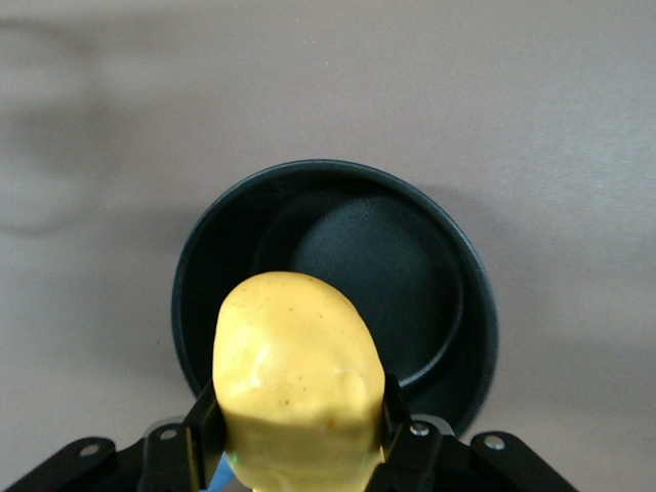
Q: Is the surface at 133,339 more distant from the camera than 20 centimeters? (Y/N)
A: Y
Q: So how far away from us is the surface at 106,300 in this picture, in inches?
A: 13.2
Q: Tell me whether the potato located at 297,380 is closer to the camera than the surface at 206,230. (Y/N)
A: Y
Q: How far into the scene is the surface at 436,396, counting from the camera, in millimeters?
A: 243
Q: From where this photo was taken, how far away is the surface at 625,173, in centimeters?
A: 23.2
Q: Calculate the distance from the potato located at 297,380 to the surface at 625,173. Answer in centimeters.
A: 23.0
